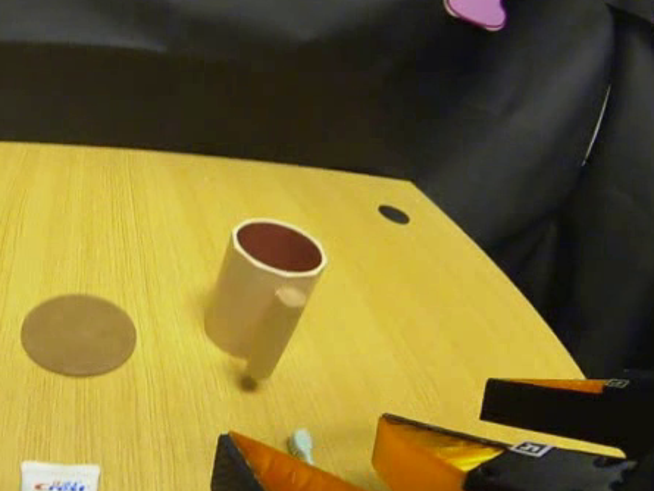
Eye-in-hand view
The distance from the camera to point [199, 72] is 61.8 centimetres.
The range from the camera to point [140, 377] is 29.9 centimetres.
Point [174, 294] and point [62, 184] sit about 24.3 centimetres from each other.
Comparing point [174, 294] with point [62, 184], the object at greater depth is point [62, 184].
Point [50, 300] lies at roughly 32.0 centimetres from the camera.
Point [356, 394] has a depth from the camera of 39.0 centimetres.
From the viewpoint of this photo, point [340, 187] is 78.3 centimetres away.
